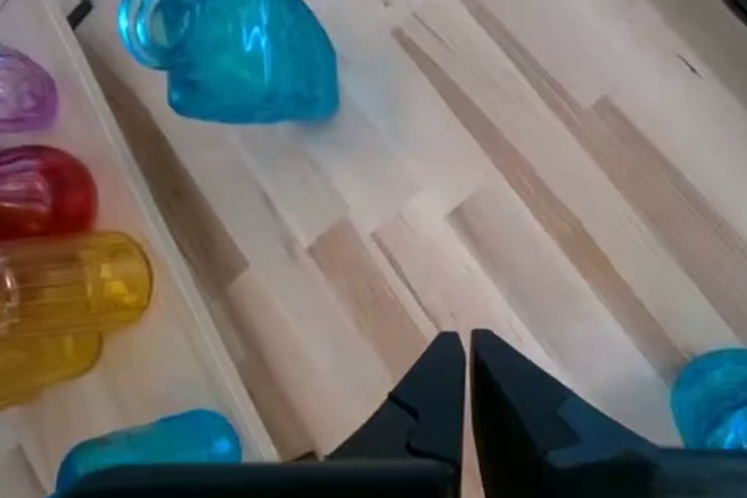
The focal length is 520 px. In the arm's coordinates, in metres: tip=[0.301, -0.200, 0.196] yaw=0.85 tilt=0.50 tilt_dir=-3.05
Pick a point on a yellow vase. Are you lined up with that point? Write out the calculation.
Yellow vase: at (66, 285)
Going straight down, the gripper lands at: (563, 290)
Gap right in the picture ≈ -0.263 m
Gap up in the picture ≈ 0.001 m
Picture right, in the arm's axes = (cos(yaw), sin(yaw)) = (cos(0.85), sin(0.85)) = (0.660, 0.751)
Picture up, in the arm's axes = (-sin(yaw), cos(yaw)) = (-0.751, 0.660)
Move = gap right * picture right + gap up * picture up = -0.263 * (0.660, 0.751) + 0.001 * (-0.751, 0.660) = (-0.174, -0.197) m
New position = tip + move = (0.301, -0.200) + (-0.174, -0.197) = (0.127, -0.397) m
Length of the move = sqrt((-0.174)^2 + (-0.197)^2) = 0.263 m
Lined up (within 0.02 m)? 0.263 >= 0.02, so no
